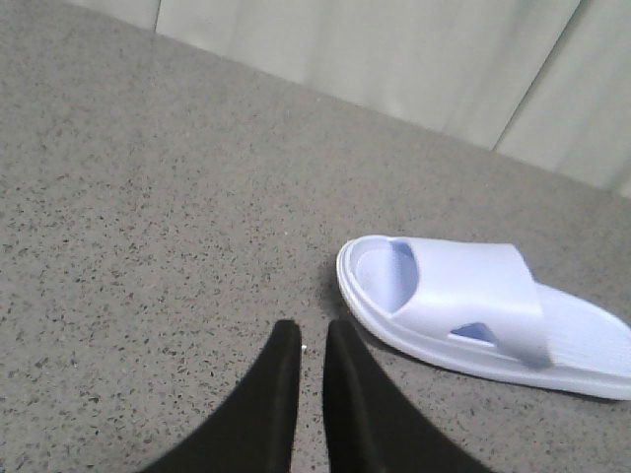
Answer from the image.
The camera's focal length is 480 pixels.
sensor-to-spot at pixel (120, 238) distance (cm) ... 30.4
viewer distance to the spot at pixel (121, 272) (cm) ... 28.5
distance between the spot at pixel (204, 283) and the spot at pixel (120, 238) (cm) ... 6.0
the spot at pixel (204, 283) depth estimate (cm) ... 30.0
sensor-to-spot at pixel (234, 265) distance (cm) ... 32.0
